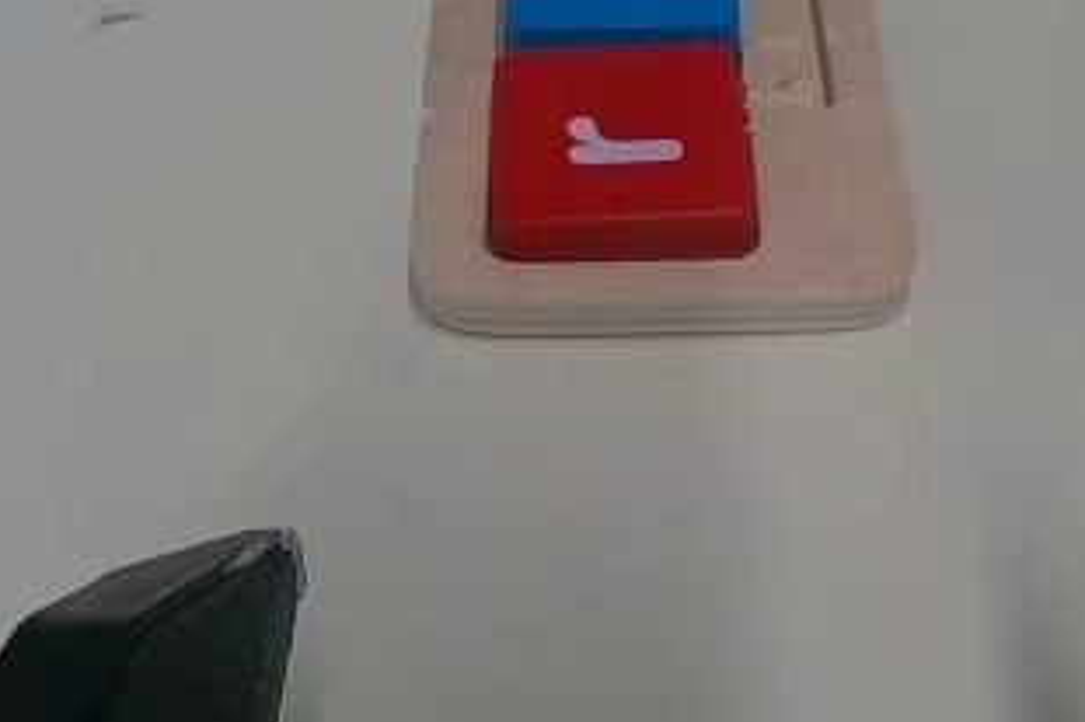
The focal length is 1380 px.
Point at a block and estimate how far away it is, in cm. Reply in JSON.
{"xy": [615, 144], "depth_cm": 16.5}
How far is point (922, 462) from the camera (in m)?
0.152
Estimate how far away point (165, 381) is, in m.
0.158
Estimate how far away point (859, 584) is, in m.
0.144
